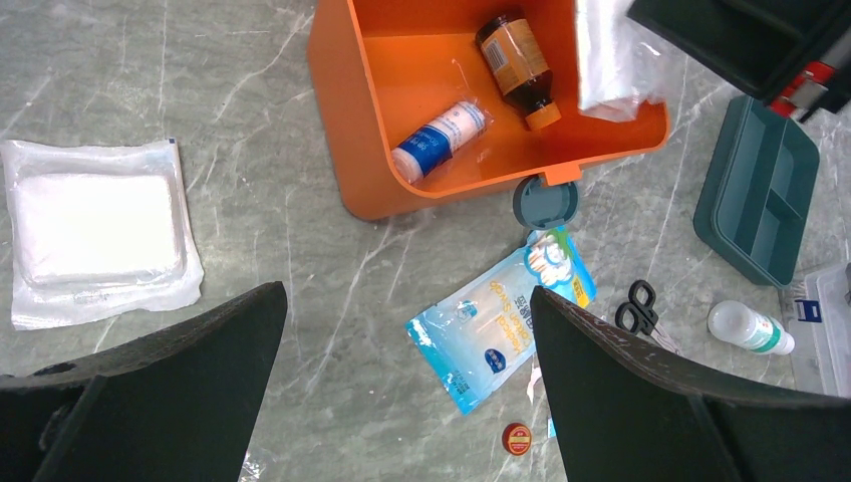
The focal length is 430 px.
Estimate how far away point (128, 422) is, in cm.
7.1
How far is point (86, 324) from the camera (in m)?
0.262
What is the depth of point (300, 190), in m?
0.321
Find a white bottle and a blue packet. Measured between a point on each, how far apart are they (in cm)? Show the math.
White bottle: pixel (746, 328), depth: about 45.3 cm
Blue packet: pixel (471, 331), depth: about 35.6 cm
Difference in the image plane: about 30.2 cm
Depth difference = 45.3 - 35.6 = 9.7 cm
Total distance = sqrt(difference in the image plane^2 + depth difference^2) = sqrt(30.2^2 + 9.7^2) = 31.7 cm
